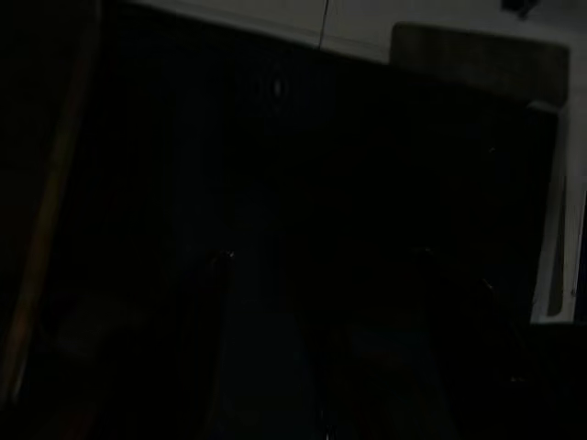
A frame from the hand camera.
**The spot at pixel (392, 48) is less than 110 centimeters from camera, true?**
yep

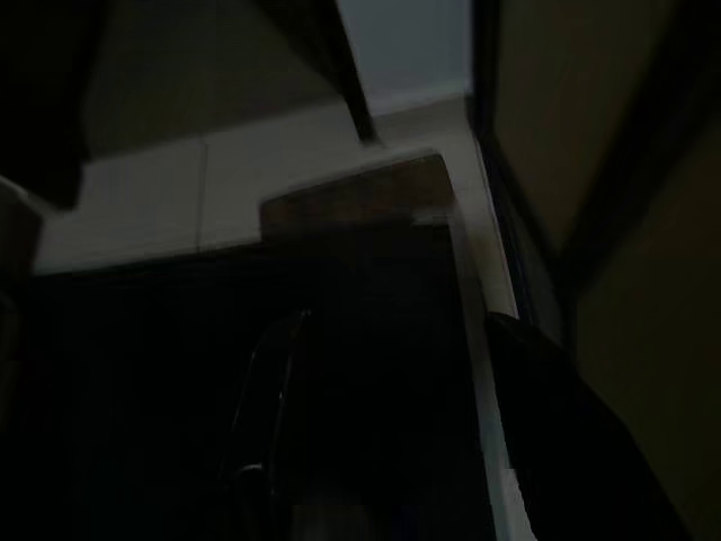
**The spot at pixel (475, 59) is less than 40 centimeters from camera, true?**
nope

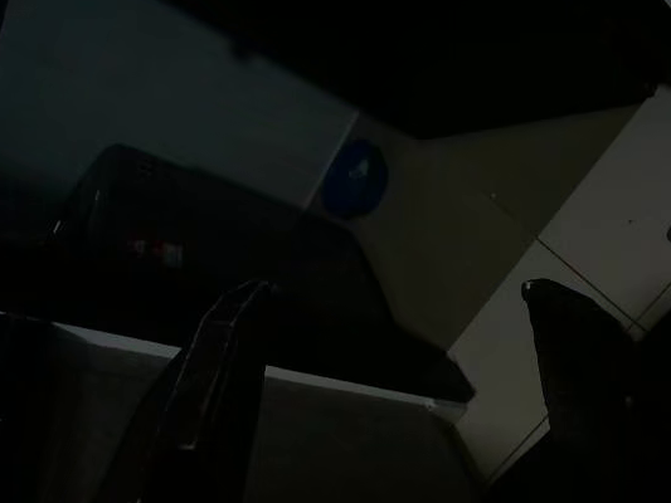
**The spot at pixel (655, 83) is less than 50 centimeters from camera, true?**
nope

